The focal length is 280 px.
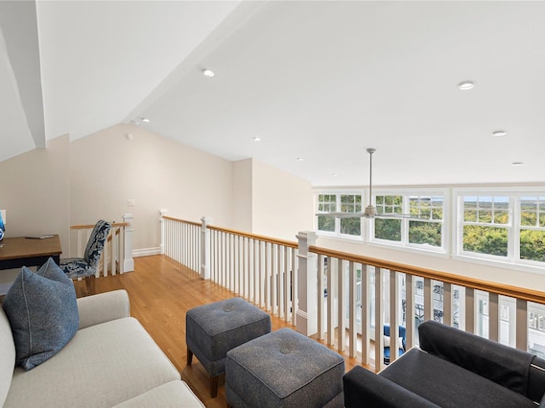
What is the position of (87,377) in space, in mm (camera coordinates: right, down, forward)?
(-820, 773, 1238)

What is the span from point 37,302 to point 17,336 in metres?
0.16

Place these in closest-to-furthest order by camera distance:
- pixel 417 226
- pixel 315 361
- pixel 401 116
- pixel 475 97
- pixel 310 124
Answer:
pixel 315 361 → pixel 475 97 → pixel 401 116 → pixel 310 124 → pixel 417 226

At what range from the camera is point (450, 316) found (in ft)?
5.58

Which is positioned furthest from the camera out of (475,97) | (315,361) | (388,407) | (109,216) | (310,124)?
(109,216)

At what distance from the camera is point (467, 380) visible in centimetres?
129

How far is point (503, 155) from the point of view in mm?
4042

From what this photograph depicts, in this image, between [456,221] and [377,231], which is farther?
[377,231]

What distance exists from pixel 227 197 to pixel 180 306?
4.03 meters

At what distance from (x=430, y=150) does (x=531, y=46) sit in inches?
88.5

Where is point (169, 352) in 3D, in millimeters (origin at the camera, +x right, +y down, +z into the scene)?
(-827, 1197, 2237)

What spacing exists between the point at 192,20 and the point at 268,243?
211 cm

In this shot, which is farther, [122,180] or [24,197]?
[122,180]

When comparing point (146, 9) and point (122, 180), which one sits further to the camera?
point (122, 180)

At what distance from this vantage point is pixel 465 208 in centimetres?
576

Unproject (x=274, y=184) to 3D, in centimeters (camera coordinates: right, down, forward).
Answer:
(6, -49, 689)

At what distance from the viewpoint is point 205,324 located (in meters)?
1.86

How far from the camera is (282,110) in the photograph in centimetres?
385

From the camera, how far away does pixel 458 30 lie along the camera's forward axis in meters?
2.08

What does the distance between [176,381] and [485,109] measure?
3720 millimetres

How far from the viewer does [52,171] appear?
3.83 m

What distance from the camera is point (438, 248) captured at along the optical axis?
6.02 meters

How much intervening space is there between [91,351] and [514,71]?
3.70m
